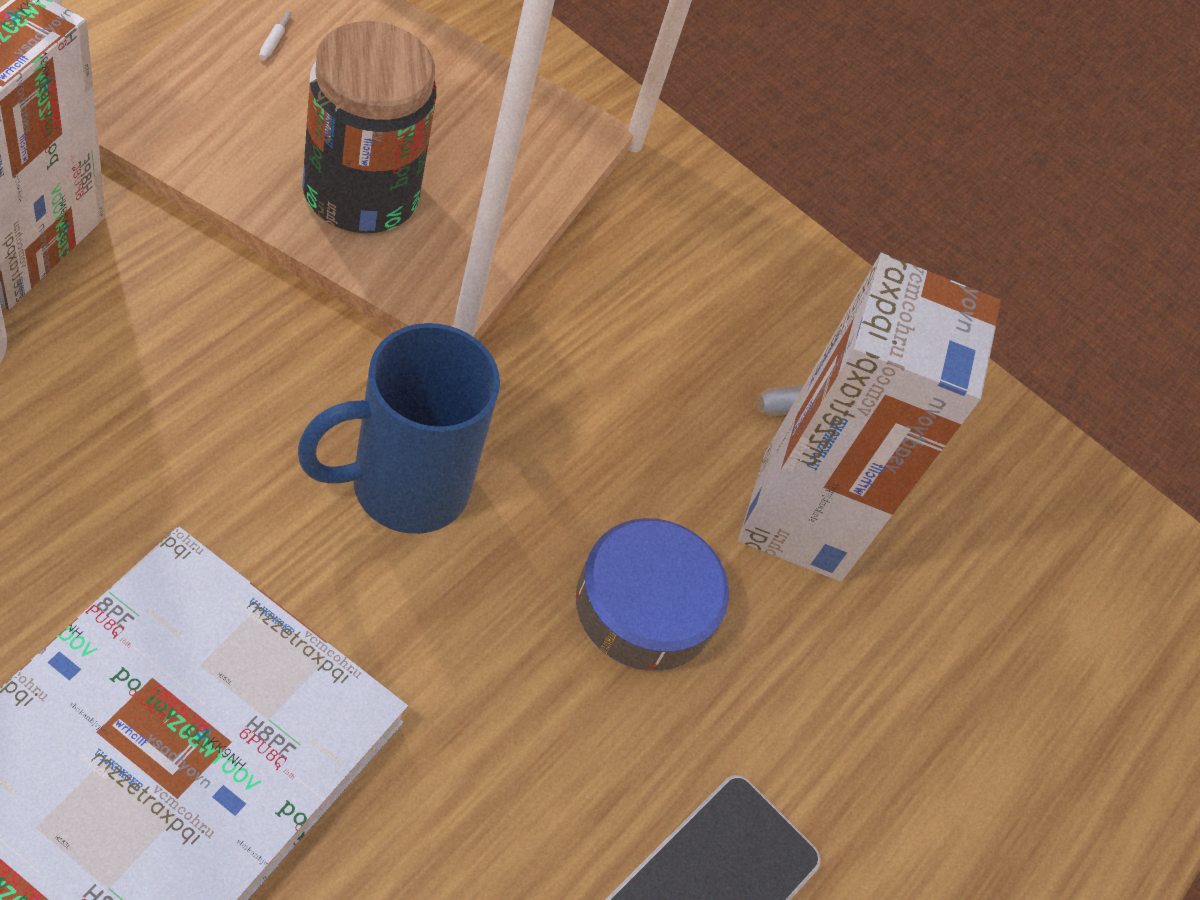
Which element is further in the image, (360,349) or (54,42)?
(360,349)

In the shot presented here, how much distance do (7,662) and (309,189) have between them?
1.134 feet

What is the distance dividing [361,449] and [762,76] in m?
1.40

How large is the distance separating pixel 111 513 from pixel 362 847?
9.36 inches

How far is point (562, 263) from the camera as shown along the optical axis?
100.2 centimetres

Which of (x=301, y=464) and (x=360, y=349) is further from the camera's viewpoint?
(x=360, y=349)

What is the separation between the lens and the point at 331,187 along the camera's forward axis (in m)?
0.92

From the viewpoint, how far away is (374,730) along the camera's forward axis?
776 millimetres

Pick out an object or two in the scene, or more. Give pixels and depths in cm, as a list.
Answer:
- mug [403, 452]: 79.8 cm
- can [651, 594]: 84.2 cm

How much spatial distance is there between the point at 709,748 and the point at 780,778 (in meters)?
0.04

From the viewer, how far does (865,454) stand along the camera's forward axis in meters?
0.81

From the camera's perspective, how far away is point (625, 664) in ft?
2.79

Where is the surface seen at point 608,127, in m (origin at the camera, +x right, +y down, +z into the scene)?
(0.006, -0.229, 1.057)

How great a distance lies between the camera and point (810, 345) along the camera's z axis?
3.315 ft

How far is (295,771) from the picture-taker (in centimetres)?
75.6

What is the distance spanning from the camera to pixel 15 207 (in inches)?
33.00

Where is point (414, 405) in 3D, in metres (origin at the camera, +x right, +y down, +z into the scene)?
(-0.109, -0.026, 0.876)

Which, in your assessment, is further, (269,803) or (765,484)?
(765,484)
